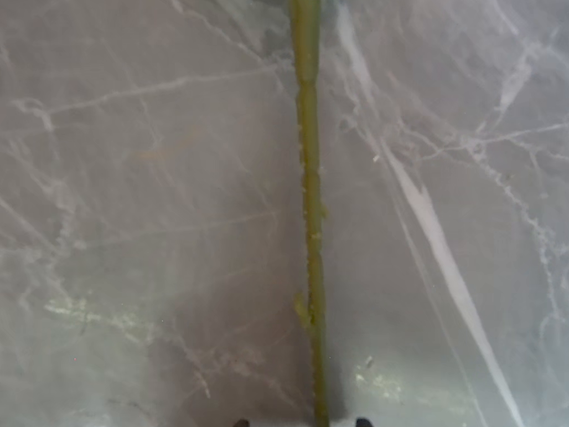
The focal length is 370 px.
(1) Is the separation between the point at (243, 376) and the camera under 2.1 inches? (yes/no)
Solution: no
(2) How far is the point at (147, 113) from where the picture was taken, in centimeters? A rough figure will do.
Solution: 9 centimeters or so.
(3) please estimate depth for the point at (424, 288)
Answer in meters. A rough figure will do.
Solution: Somewhere near 0.10 meters.
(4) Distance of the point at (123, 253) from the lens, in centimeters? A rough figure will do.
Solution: About 9 centimeters from the camera.
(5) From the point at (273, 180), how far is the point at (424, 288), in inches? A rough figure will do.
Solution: I get 2 inches.
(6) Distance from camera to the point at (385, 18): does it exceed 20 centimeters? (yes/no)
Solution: no
